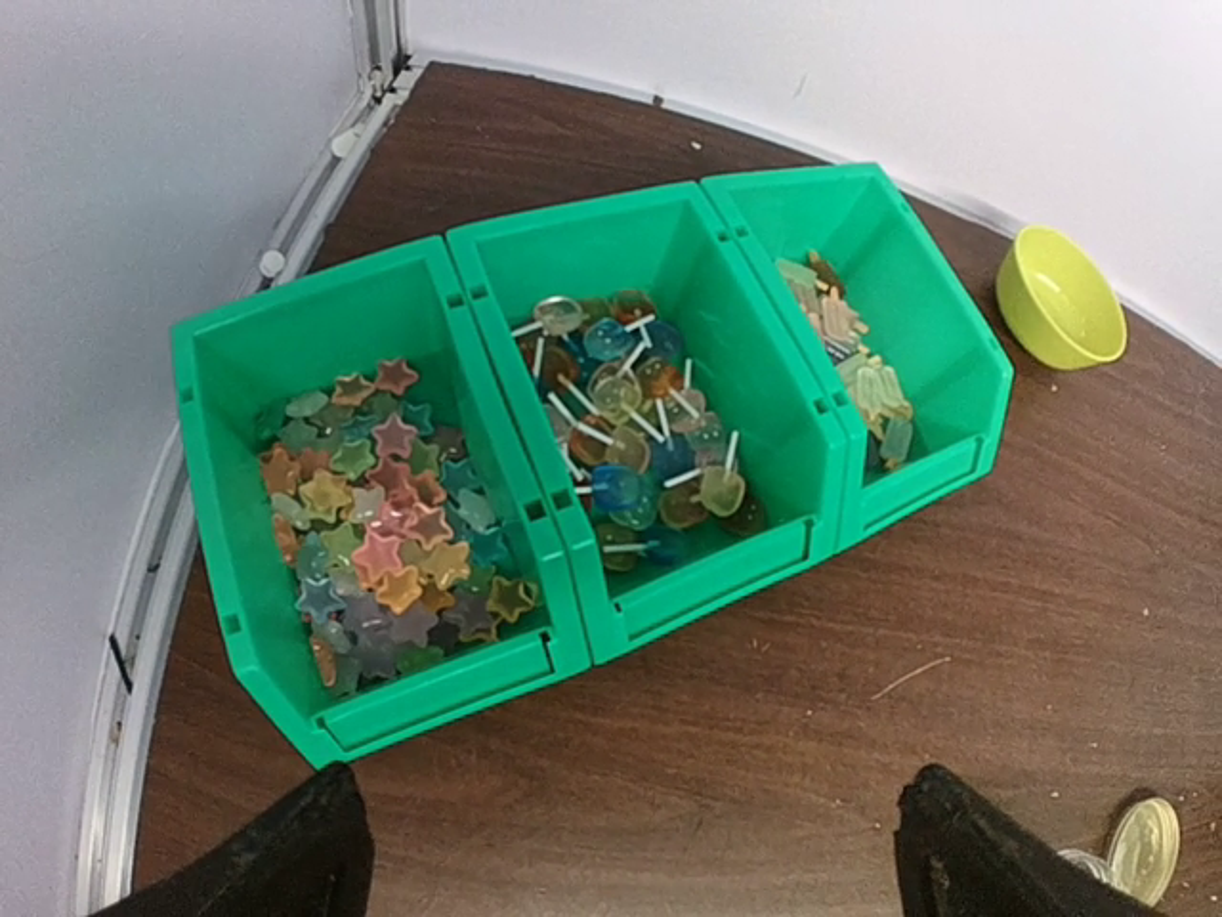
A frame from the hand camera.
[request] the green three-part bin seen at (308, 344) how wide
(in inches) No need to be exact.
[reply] 7 in
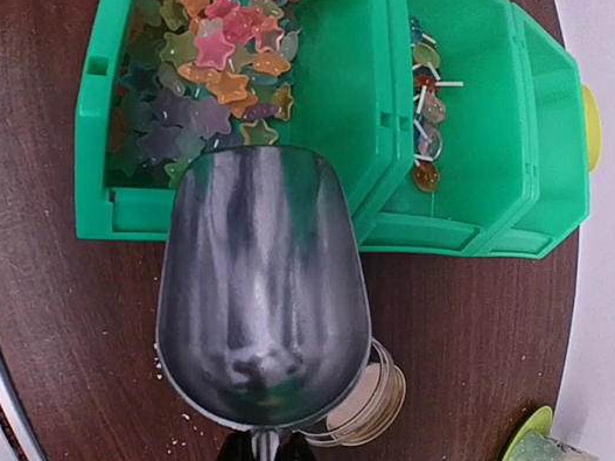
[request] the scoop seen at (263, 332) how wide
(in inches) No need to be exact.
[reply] 2 in
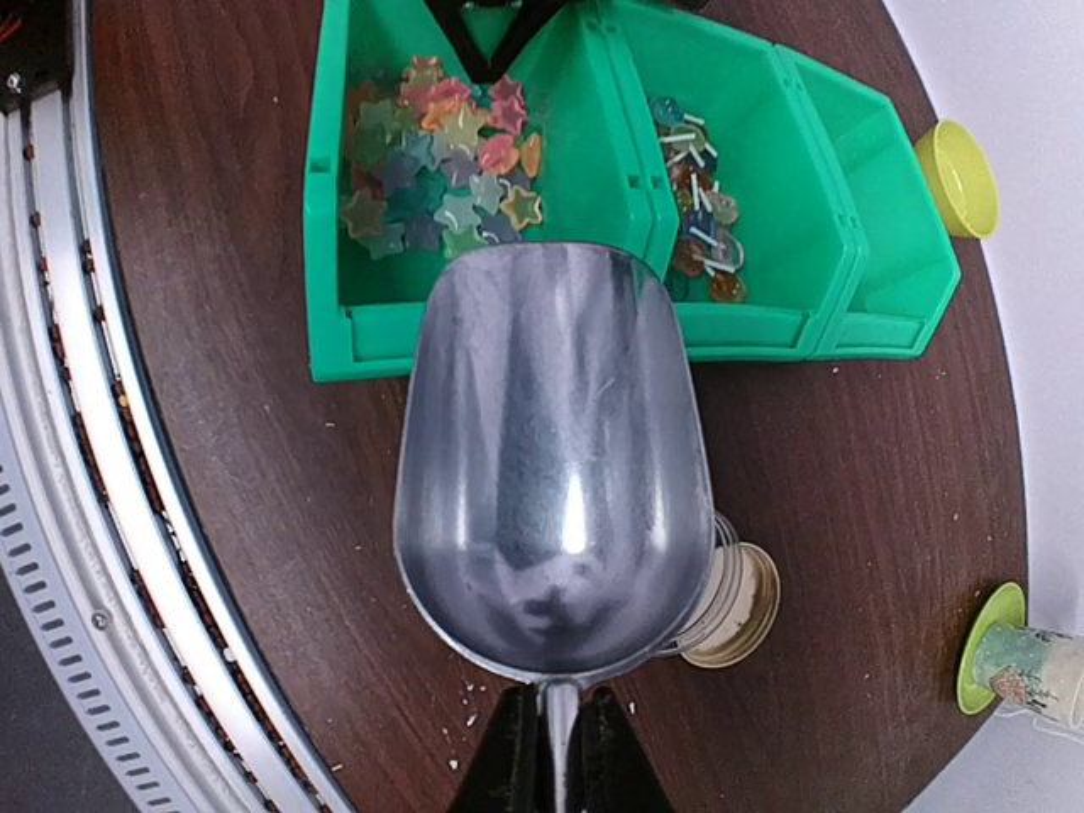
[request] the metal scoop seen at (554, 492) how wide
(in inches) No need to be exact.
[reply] 2 in
